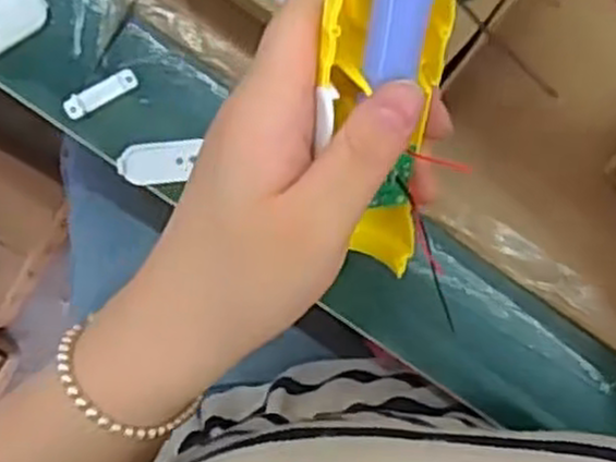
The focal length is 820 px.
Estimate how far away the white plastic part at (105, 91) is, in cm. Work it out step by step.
Opposite edges: (64, 113), (136, 76)
Actual span ≈ 4.0 cm
Apparent span = √((136 - 64)² + (113 - 76)²) = 81 px
Distance = focal length · actual span / apparent span = 820 · 4.0 / 81 = 40.5 cm
